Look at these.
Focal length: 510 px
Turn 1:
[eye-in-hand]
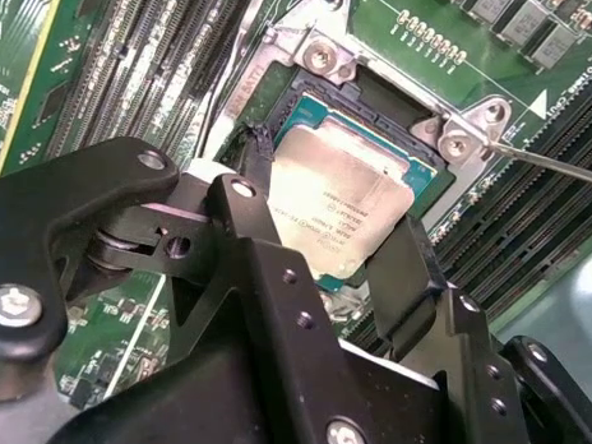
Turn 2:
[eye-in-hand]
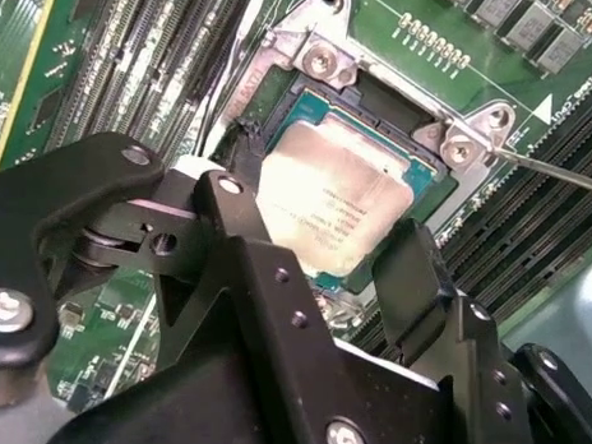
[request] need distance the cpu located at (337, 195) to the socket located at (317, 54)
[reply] about 40mm
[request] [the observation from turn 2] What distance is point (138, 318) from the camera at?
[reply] about 186mm
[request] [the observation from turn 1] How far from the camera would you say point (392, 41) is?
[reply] about 135mm
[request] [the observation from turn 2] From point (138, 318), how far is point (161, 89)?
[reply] about 89mm
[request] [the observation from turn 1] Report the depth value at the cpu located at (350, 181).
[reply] about 145mm
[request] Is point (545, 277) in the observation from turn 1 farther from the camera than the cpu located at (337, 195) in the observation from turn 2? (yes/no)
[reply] yes
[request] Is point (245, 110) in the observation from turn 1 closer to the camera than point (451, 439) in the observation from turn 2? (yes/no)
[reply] no
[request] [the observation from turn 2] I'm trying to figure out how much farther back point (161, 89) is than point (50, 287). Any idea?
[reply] about 69mm
